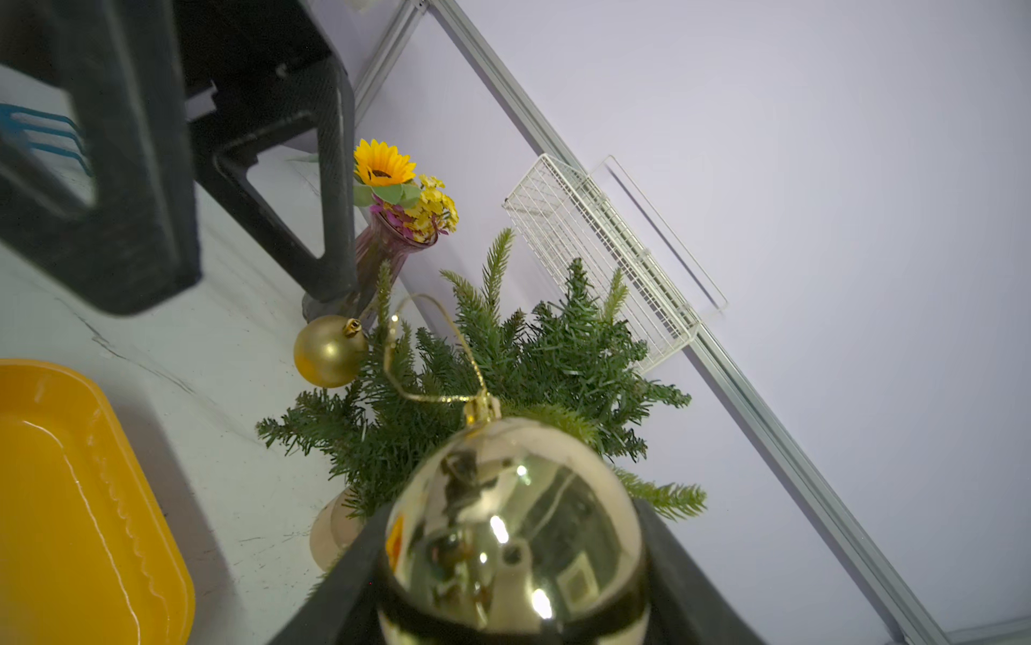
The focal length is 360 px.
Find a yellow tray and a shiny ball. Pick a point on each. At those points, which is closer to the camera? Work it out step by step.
Yellow tray: pixel (94, 579), depth ≈ 27.0 cm
Shiny ball: pixel (470, 567), depth ≈ 5.7 cm
Compare the depths: 5.7 < 27.0
Closer to the camera: shiny ball
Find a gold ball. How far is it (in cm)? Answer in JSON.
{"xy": [331, 345], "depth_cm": 28.6}
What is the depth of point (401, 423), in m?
0.247
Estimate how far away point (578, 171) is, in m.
0.554
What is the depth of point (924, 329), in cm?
40.5
